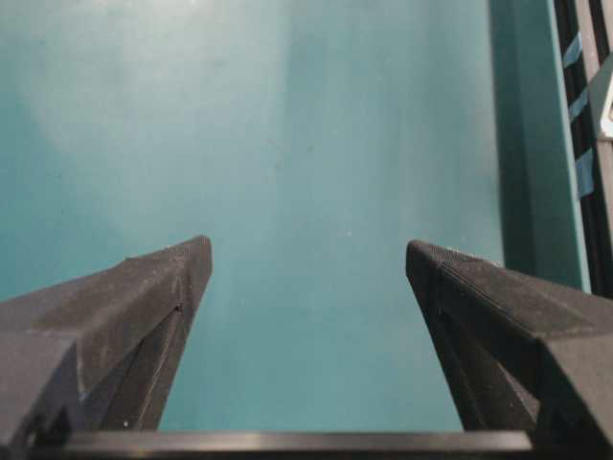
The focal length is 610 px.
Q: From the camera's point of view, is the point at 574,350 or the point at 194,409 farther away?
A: The point at 194,409.
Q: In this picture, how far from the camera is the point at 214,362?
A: About 23.9 cm.
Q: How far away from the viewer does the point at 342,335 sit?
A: About 24.6 cm.
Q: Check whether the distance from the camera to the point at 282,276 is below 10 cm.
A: No.
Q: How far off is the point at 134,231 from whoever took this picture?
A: About 26.0 cm.
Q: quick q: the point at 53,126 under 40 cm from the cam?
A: Yes.
